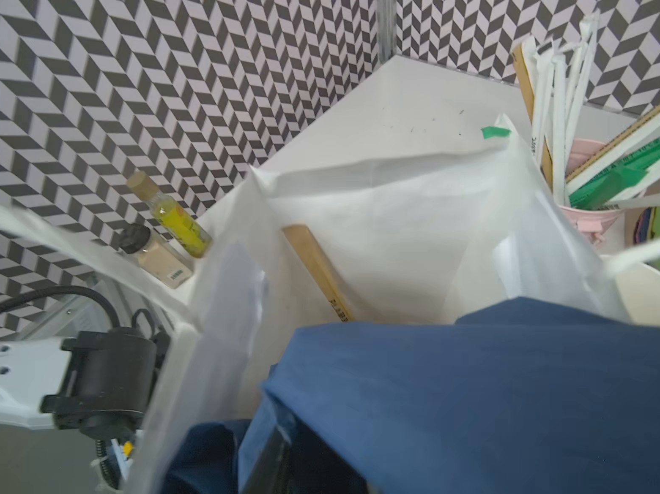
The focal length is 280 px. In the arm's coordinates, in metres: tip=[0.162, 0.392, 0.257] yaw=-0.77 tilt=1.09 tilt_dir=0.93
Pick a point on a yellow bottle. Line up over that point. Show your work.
Yellow bottle: at (180, 220)
Where the gripper would land: (365, 458)
Error right in the picture ≈ -0.236 m
Error up in the picture ≈ 0.272 m
Picture right, in the arm's axes = (cos(yaw), sin(yaw)) = (cos(-0.77), sin(-0.77)) = (0.718, -0.696)
Picture up, in the arm's axes = (-sin(yaw), cos(yaw)) = (0.696, 0.718)
Move = error right × picture right + error up × picture up = -0.236 × (0.718, -0.696) + 0.272 × (0.696, 0.718) = (0.020, 0.360) m
Target = tip + move = (0.162, 0.392) + (0.020, 0.360) = (0.182, 0.752) m
Distance to move = √(0.020² + 0.360²) = 0.361 m
Already lined up (within 0.02 m)? 0.361 ≥ 0.02, so no
